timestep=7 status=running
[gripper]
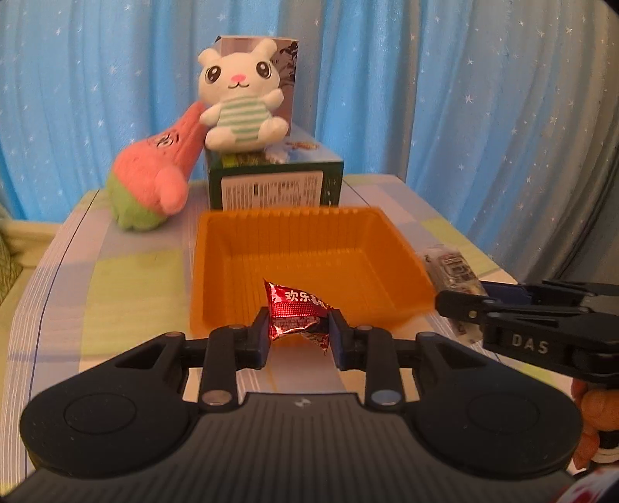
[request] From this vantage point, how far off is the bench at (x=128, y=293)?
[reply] 0.330 m
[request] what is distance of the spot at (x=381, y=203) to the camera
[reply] 0.591 m
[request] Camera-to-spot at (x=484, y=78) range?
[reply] 0.574 m
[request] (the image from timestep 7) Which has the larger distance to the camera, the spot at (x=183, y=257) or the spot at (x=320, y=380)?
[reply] the spot at (x=183, y=257)
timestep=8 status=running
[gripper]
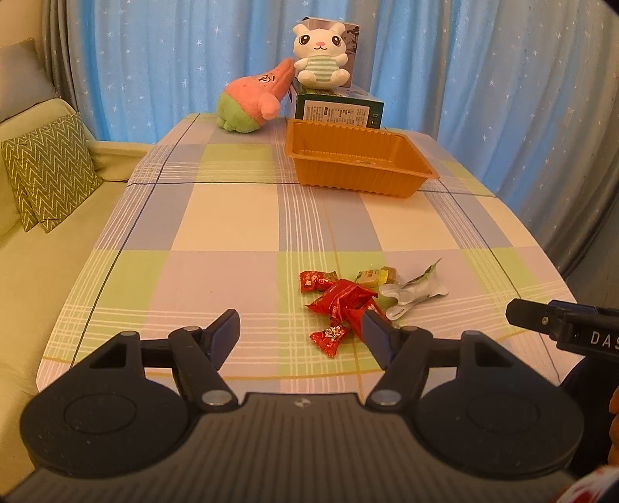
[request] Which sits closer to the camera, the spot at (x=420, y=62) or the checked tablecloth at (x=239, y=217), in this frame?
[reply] the checked tablecloth at (x=239, y=217)
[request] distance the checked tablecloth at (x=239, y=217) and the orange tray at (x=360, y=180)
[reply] 0.211 m
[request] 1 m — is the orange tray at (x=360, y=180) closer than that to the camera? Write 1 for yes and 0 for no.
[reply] 1
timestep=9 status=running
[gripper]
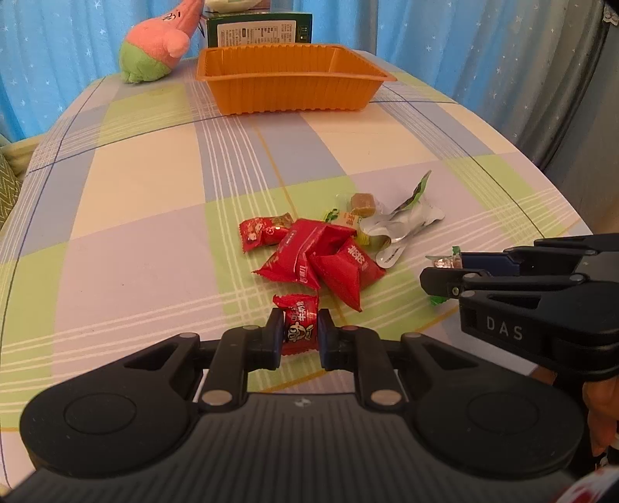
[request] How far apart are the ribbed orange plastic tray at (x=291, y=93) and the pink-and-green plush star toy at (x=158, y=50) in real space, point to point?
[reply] 0.315 m
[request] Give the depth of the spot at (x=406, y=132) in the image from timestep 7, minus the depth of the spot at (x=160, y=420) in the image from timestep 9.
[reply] 0.600 m
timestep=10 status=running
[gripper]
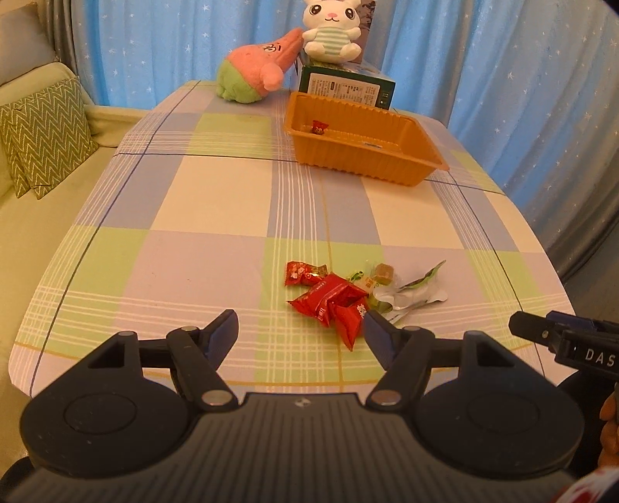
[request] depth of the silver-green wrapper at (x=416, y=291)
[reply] 0.291 m
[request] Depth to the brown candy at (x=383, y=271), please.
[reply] 0.318 m
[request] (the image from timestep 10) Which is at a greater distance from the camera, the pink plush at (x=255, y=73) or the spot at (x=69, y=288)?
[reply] the pink plush at (x=255, y=73)
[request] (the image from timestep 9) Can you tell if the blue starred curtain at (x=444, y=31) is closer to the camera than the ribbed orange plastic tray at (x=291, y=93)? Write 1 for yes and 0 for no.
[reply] 0
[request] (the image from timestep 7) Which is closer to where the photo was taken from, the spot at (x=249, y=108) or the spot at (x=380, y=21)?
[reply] the spot at (x=249, y=108)
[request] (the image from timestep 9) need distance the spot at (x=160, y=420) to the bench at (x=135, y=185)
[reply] 0.276 m
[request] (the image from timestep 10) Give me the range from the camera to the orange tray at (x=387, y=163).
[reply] 0.421 m
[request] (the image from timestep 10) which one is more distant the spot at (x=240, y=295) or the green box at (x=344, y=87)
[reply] the green box at (x=344, y=87)
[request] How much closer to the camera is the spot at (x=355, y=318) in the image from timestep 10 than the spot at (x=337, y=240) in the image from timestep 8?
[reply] 0.159 m
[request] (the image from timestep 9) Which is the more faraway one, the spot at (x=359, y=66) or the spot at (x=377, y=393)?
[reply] the spot at (x=359, y=66)
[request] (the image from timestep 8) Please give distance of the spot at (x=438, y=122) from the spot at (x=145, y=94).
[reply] 1.149 m
